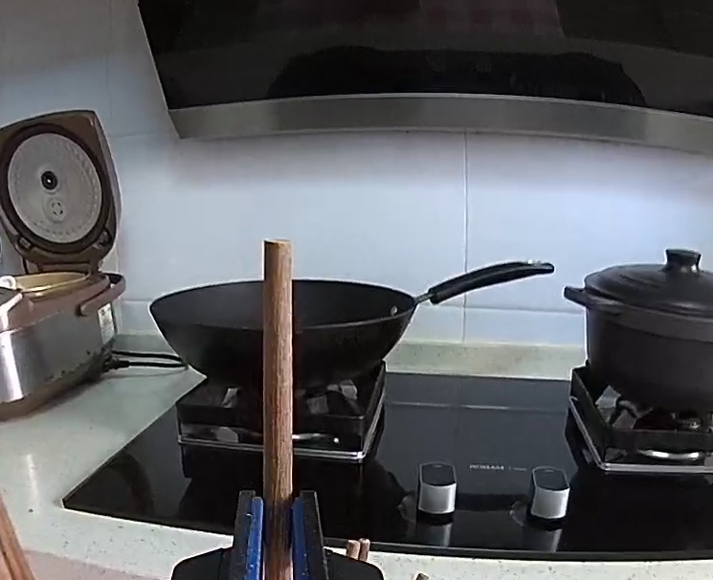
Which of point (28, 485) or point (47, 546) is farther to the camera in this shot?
point (28, 485)

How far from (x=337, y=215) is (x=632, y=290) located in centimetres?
50.2

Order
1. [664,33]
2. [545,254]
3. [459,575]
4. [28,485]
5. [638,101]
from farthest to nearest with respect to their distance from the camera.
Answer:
[545,254] → [638,101] → [664,33] → [28,485] → [459,575]

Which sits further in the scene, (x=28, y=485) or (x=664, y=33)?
(x=664, y=33)

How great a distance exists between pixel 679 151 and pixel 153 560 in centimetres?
93.2

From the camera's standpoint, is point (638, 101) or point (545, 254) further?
point (545, 254)

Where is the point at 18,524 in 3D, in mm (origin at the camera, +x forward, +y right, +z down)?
(447, -308, 212)

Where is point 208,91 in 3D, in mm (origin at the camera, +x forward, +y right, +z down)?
(812, -207, -294)

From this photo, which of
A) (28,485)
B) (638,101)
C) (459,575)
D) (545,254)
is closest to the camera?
(459,575)

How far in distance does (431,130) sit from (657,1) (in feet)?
1.343

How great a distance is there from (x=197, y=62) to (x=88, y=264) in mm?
396

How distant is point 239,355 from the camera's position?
0.589m

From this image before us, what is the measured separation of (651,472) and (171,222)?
2.712ft

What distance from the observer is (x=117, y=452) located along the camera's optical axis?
1.961 feet

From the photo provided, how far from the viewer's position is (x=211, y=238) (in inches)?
38.62

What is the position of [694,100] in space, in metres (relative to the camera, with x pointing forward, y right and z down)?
(0.717, 0.487, -0.281)

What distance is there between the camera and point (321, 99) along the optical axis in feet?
2.655

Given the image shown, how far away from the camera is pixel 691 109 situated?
2.384 feet

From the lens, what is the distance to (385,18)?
72.0cm

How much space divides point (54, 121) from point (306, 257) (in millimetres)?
475

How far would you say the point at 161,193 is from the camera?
980mm

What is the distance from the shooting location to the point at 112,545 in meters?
0.433

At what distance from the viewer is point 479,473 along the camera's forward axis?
575 mm
